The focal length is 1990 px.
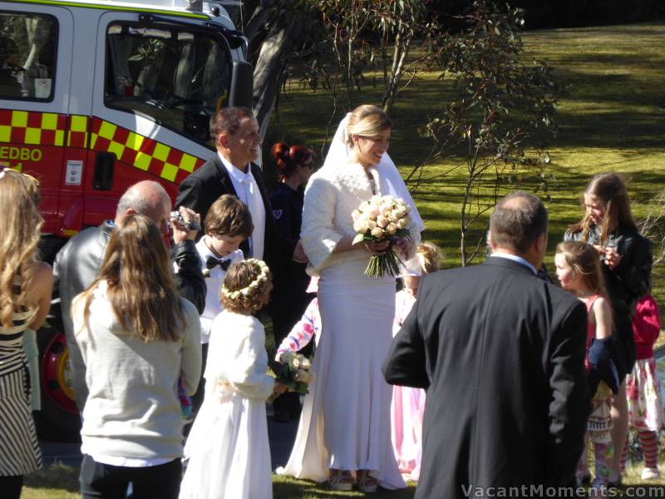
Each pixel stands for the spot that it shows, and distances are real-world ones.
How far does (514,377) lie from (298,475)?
508cm

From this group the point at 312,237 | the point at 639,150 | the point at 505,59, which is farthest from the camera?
the point at 639,150

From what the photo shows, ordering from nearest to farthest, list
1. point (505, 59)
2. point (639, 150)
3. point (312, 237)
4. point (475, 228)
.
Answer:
1. point (312, 237)
2. point (505, 59)
3. point (475, 228)
4. point (639, 150)

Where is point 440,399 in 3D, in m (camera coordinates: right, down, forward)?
(0.39, 0.55, 7.25)

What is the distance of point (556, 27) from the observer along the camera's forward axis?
69.6m

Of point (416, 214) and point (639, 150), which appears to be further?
point (639, 150)

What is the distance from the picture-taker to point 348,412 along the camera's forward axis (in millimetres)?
11570

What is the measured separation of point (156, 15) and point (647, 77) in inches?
1384

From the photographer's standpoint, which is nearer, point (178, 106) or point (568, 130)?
point (178, 106)

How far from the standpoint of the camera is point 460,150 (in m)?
35.4

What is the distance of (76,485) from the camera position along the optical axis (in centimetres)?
1172

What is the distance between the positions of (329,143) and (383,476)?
22.4m

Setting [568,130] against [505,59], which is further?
[568,130]

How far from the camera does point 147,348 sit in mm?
7477

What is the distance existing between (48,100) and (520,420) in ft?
25.9

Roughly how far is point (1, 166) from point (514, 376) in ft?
17.9

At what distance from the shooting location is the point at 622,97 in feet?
148

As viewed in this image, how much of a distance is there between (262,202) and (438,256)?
1.49 metres

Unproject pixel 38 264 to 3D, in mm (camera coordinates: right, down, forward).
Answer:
(-1163, 58, 7891)

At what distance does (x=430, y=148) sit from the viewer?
36.3 m

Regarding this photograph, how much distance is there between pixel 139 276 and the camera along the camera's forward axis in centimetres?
741

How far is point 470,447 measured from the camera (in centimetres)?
710

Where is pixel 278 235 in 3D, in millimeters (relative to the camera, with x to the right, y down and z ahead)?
(-339, -85, 12414)
